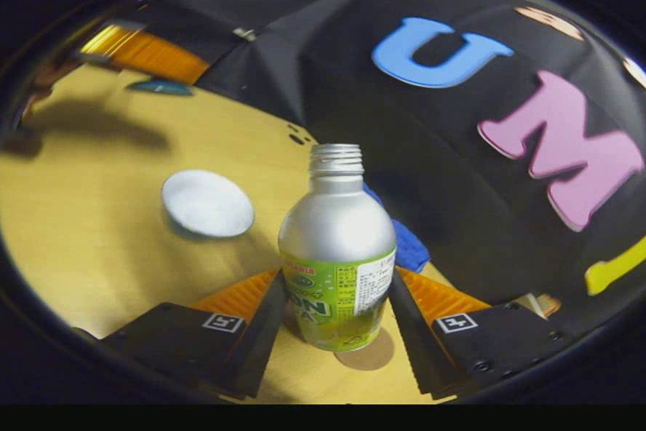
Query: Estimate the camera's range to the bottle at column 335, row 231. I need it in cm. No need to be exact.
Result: Approx. 10 centimetres
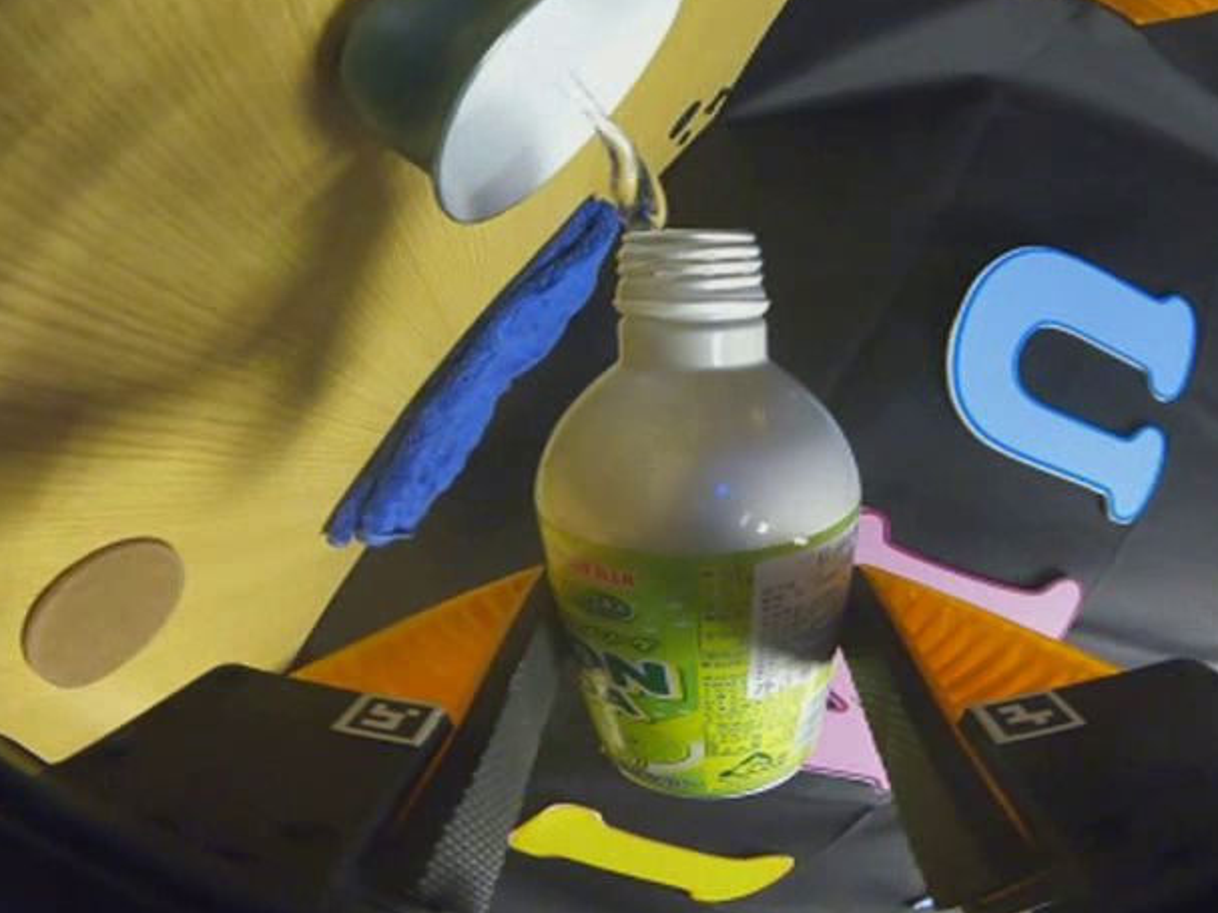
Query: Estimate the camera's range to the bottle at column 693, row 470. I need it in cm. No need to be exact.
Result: Approx. 10 centimetres
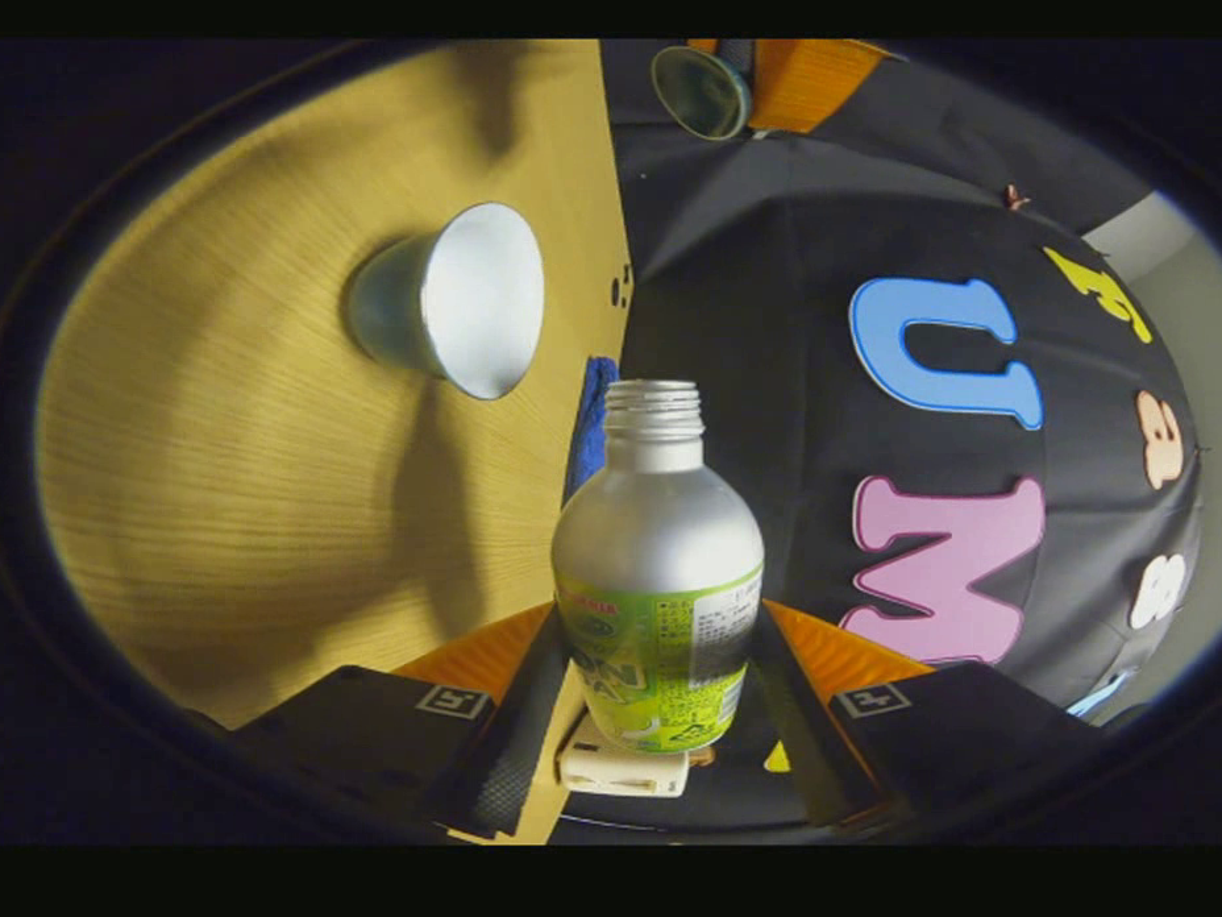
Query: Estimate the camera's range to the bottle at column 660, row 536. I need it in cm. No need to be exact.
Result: Approx. 10 centimetres
